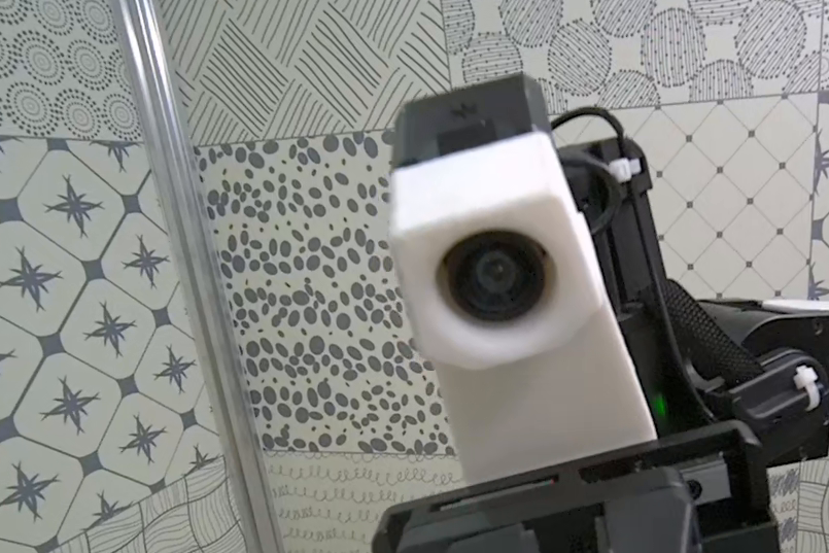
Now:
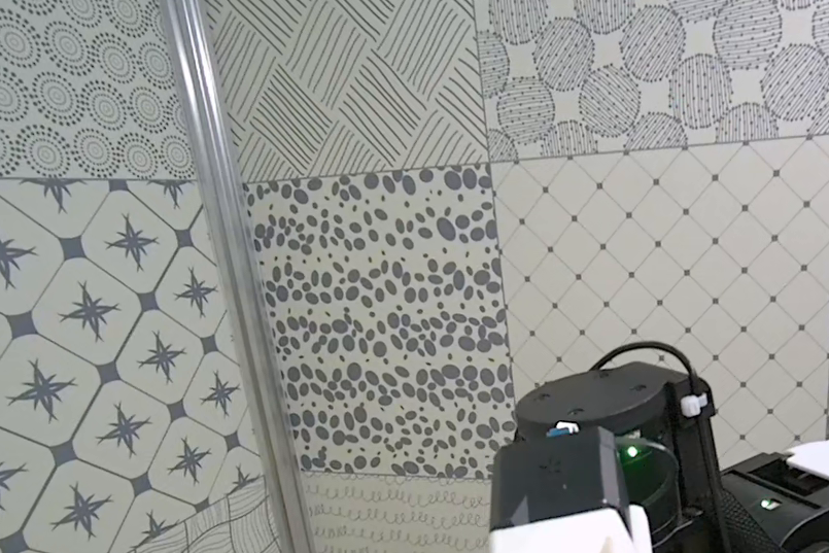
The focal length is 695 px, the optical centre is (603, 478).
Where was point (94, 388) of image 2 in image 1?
[36, 361]
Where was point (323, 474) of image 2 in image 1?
[287, 453]
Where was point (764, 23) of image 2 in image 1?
out of view
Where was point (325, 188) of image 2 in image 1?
[282, 152]
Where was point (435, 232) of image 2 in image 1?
hidden
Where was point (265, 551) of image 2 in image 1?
[226, 534]
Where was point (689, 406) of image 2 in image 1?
moved
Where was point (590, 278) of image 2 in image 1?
hidden
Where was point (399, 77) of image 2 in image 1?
[357, 33]
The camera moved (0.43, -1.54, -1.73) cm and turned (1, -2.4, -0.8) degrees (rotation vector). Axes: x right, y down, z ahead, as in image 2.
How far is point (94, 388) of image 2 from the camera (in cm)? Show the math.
Match in image 1: (36, 361)
Lens distortion: small
Corrected for the turn = (36, 361) rotated by (-1, 2.4, 0.8) degrees = (86, 370)
Shift in y = 370 - 388 = -18 px
Pixels from centre = 370 - 478 = -108 px
Depth = (focal length * move down - pixels from centre * move ahead) / shift = (695 * (-1.54) - (-108) * (-1.73)) / (-18) = (-1070.3 - 186.84) / (-18) = -1257.14 / (-18) = 69.8 cm
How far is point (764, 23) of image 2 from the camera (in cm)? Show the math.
Match in image 1: out of view, so can't triangulate
Estimated depth ≈ 64.1 cm
